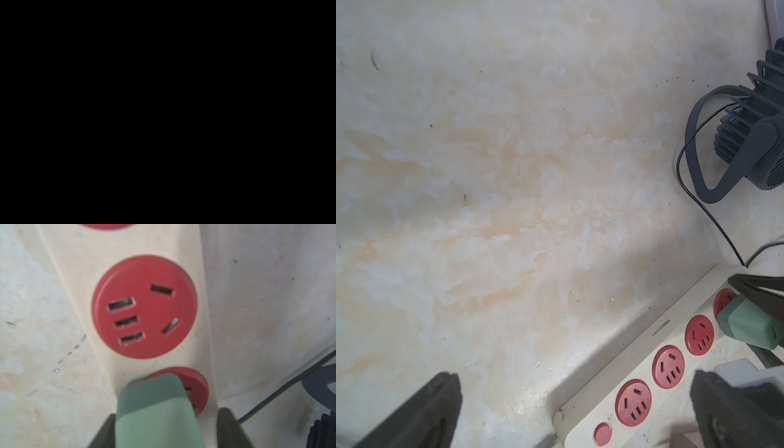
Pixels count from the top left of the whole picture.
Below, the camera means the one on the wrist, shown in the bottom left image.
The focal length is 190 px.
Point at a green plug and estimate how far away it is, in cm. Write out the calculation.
Pixel: (155, 421)
Edges: (115, 420), (196, 420)
Apparent size = 196 - 115 = 81 px
Real size ≈ 2.9 cm
Depth = focal length · real size / apparent size = 190 · 2.9 / 81 = 6.8 cm
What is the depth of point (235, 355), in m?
0.122
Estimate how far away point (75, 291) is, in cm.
6.0
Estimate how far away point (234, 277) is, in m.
0.100
